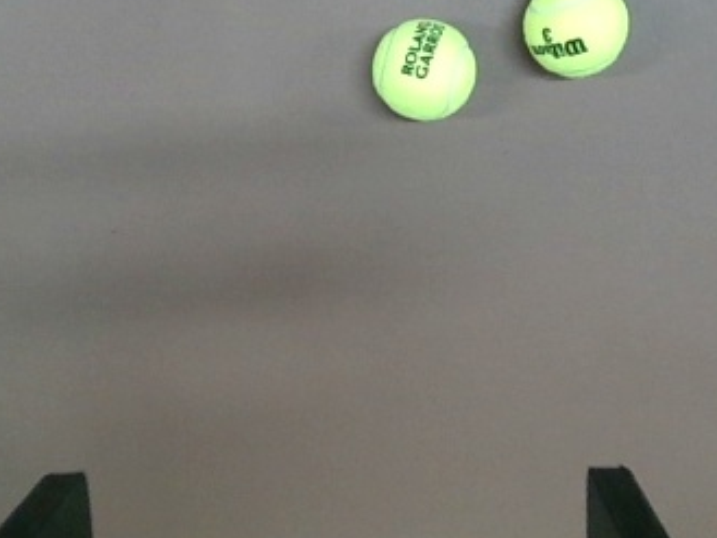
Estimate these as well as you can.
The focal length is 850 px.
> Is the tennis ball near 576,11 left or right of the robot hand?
right
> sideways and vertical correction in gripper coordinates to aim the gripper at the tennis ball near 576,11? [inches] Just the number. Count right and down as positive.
(5.1, -4.8)
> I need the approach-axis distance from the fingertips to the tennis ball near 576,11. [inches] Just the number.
15.1
